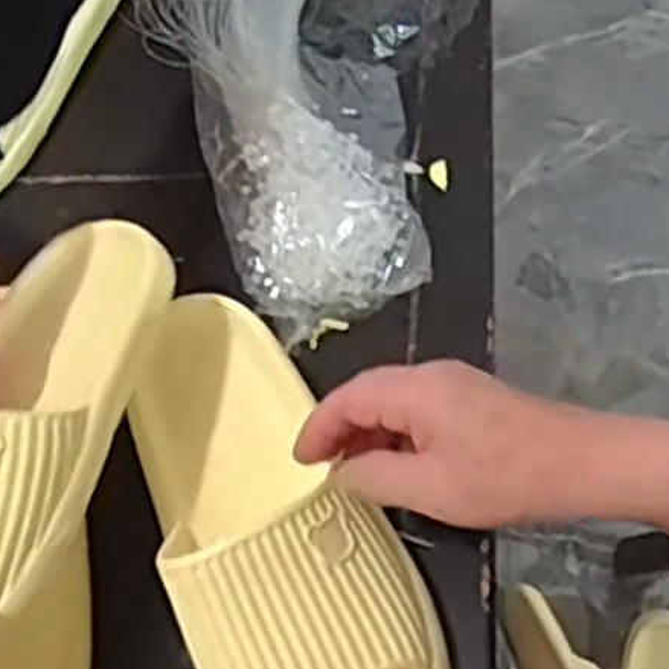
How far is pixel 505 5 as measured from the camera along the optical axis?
1.77m

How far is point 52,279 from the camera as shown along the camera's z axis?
0.53 m

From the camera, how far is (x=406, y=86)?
63.1 centimetres

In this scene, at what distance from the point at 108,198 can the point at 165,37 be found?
0.10m

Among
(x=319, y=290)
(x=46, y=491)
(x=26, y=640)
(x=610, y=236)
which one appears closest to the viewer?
(x=46, y=491)

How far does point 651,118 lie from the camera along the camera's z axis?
5.650 ft

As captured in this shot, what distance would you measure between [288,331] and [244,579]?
0.16 m

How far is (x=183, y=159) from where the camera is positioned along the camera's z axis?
63.0 centimetres

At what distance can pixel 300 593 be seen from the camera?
18.04 inches

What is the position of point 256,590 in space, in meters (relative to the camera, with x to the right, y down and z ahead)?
(-0.033, 0.108, 0.453)

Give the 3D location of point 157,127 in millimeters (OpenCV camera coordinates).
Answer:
(-107, -125, 640)

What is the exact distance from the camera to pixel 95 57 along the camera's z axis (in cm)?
67.0

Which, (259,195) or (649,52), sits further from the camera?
(649,52)

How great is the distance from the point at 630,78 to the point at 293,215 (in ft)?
4.35

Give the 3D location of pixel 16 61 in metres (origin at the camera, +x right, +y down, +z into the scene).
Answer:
(-0.193, -0.166, 0.644)

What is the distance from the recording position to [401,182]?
0.59m

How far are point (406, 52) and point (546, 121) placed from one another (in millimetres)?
1140

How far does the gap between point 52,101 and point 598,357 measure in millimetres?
1023

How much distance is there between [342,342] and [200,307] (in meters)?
0.08

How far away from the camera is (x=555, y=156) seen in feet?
5.60

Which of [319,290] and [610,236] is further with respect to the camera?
[610,236]

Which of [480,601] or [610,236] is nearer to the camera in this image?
[480,601]

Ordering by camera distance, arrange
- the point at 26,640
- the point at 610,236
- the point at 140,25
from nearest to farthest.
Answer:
the point at 26,640 → the point at 140,25 → the point at 610,236
